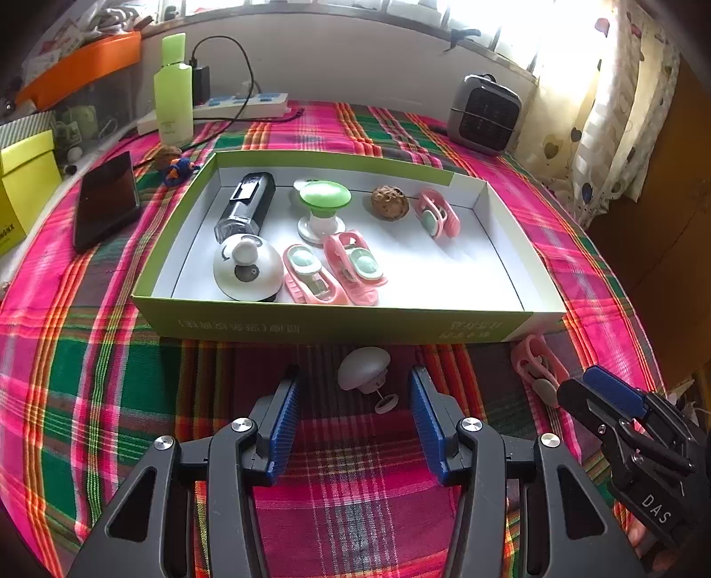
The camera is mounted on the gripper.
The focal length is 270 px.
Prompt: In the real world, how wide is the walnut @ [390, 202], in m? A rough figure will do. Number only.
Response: 0.03

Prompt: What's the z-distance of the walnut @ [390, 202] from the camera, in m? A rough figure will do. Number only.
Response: 0.19

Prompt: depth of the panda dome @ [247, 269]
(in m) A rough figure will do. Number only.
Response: 0.13

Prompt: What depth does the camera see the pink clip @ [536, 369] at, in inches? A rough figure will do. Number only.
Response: 6

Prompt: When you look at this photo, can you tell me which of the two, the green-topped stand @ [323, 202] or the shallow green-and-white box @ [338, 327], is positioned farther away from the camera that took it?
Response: green-topped stand

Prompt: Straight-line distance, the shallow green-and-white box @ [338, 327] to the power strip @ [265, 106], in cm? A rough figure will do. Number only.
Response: 37

